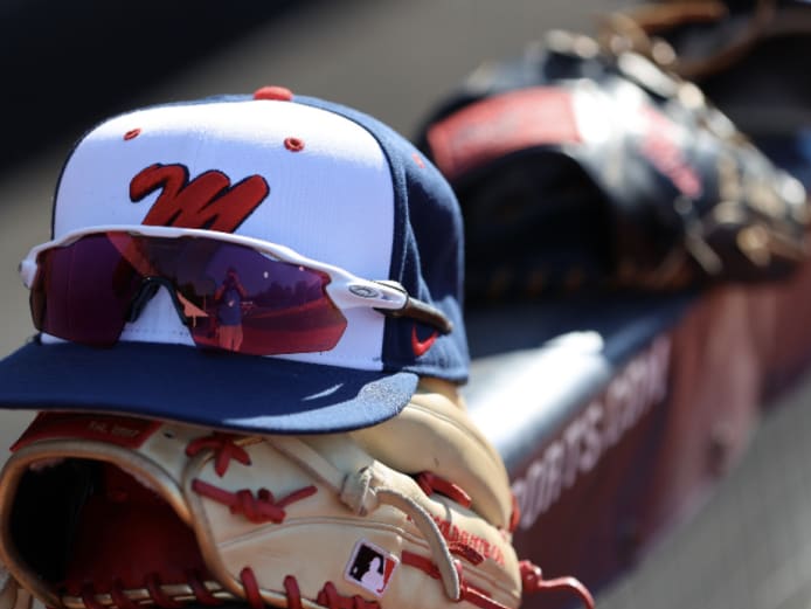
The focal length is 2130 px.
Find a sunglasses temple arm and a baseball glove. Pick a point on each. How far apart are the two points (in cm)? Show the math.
Sunglasses temple arm: pixel (422, 315), depth ≈ 82.2 cm
Baseball glove: pixel (607, 179), depth ≈ 106.6 cm
Gap in the image plane ≈ 11.5 cm
Depth gap = 106.6 - 82.2 = 24.4 cm
Distance = sqrt(gap in the image plane^2 + depth gap^2) = sqrt(11.5^2 + 24.4^2) = 27.0 cm
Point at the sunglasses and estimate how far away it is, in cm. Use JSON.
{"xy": [202, 289], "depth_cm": 77.0}
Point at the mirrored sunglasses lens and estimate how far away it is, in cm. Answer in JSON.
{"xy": [262, 305], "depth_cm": 77.2}
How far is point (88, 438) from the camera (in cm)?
74.6
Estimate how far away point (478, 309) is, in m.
1.11
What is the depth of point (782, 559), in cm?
147.9
